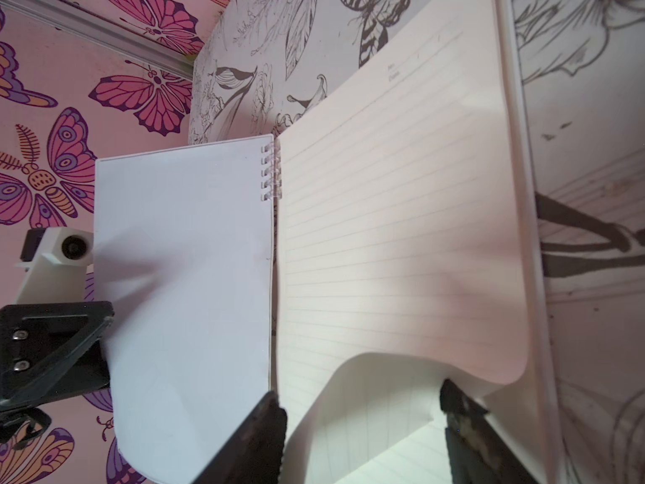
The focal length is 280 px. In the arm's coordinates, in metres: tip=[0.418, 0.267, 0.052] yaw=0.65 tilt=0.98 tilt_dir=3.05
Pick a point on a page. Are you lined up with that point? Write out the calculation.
Page: at (401, 264)
Spot straight below the gripper: (416, 388)
Gap right in the image ≈ -0.014 m
Gap up in the image ≈ 0.048 m
Image right, in the arm's axes = (cos(yaw), sin(yaw)) = (cos(0.65), sin(0.65)) = (0.796, 0.605)
Image up, in the arm's axes = (-sin(yaw), cos(yaw)) = (-0.605, 0.796)
Move = gap right * image right + gap up * image up = -0.014 * (0.796, 0.605) + 0.048 * (-0.605, 0.796) = (-0.040, 0.030) m
New position = tip + move = (0.418, 0.267) + (-0.040, 0.030) = (0.378, 0.297) m
Distance to move = sqrt((-0.040)^2 + 0.030^2) = 0.050 m
Lined up (within 0.02 m)? 0.050 >= 0.02, so no
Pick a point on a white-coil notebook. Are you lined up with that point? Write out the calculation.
White-coil notebook: at (393, 175)
Spot straight below the gripper: (416, 388)
Gap right in the image ≈ -0.016 m
Gap up in the image ≈ 0.089 m
Image right, in the arm's axes = (cos(yaw), sin(yaw)) = (cos(0.65), sin(0.65)) = (0.796, 0.605)
Image up, in the arm's axes = (-sin(yaw), cos(yaw)) = (-0.605, 0.796)
Move = gap right * image right + gap up * image up = -0.016 * (0.796, 0.605) + 0.089 * (-0.605, 0.796) = (-0.067, 0.061) m
New position = tip + move = (0.418, 0.267) + (-0.067, 0.061) = (0.351, 0.328) m
Distance to move = sqrt((-0.067)^2 + 0.061^2) = 0.091 m
Lined up (within 0.02 m)? 0.091 >= 0.02, so no
